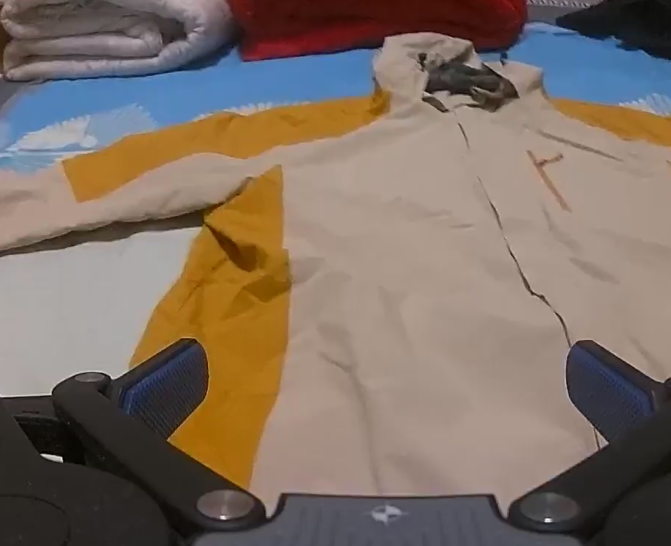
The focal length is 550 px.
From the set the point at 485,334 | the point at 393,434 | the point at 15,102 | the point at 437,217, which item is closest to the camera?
the point at 393,434

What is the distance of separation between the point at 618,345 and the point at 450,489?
0.17 metres

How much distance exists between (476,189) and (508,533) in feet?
1.71

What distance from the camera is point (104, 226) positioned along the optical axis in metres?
0.56

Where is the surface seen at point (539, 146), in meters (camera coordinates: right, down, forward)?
(0.246, -0.151, 0.623)

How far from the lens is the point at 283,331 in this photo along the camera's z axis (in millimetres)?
401

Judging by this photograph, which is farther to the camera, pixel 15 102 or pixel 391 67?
pixel 15 102

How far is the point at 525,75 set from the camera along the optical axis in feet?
2.28

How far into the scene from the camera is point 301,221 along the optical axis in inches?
20.64

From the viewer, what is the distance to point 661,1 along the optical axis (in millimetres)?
995

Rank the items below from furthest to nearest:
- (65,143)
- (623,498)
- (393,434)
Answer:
(65,143), (393,434), (623,498)

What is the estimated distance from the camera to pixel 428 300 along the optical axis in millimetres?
420

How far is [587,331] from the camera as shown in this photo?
0.37 meters

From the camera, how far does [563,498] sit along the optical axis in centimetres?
6.2

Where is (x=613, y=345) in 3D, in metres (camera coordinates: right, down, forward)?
(0.194, 0.056, 0.352)

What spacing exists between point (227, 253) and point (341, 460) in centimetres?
25.4

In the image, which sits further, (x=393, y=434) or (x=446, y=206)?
(x=446, y=206)

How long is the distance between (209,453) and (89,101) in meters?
0.80

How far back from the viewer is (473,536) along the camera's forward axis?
0.06m

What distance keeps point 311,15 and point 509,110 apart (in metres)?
0.49

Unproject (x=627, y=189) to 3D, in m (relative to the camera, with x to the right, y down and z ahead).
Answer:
(0.315, -0.085, 0.532)

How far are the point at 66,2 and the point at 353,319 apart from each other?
38.82 inches

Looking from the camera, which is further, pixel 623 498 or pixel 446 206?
pixel 446 206
